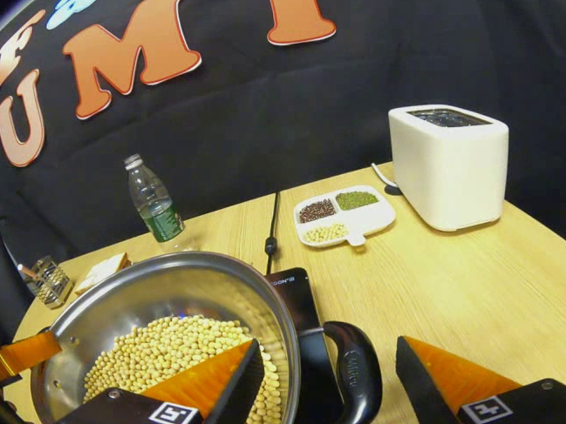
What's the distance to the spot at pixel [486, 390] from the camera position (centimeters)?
around 6.0 centimeters
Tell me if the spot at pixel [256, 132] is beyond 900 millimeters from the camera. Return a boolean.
false
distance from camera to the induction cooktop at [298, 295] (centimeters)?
around 26.7 centimeters
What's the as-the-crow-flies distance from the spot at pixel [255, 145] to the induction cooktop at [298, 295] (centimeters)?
around 46.6 centimeters
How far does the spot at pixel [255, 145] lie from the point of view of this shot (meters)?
around 0.638 meters
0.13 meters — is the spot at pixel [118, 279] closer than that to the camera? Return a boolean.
false
